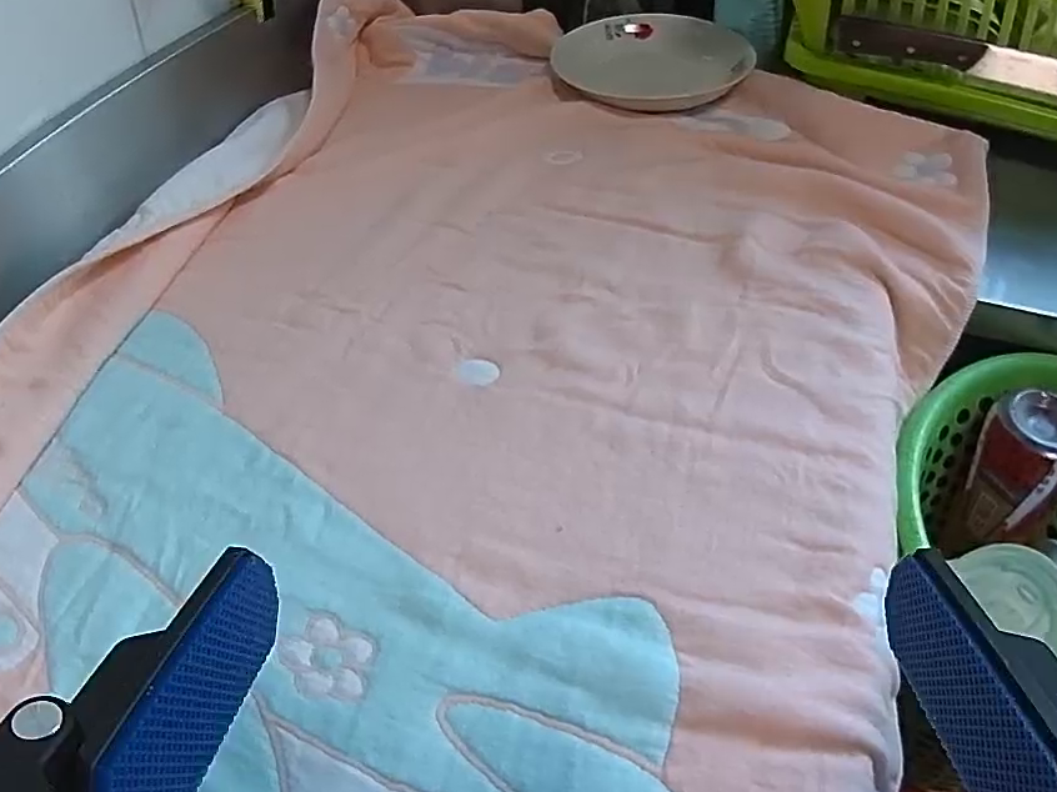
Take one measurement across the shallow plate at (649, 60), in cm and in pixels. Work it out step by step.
Physical size ~ 18.2 cm
Opposite edges: (551, 63), (754, 63)
Size in pixels = 754 - 551 = 203 px
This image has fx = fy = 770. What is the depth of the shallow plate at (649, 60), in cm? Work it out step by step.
Distance = focal length * physical size / size in pixels = 770 * 18.2 / 203 = 69.0 cm
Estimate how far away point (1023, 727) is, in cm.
6.7
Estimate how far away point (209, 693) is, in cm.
8.6
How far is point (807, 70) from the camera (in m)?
0.59
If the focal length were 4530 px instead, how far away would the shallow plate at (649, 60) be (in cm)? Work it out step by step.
Distance = focal length * physical size / size in pixels = 4530 * 18.2 / 203 = 406.1 cm
